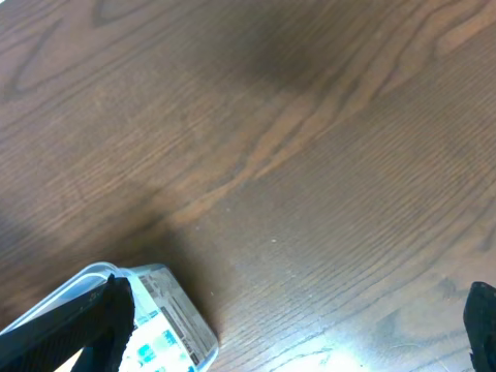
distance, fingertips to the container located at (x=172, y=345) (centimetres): 23.1
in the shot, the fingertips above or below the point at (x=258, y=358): above
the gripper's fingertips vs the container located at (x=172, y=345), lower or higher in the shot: higher
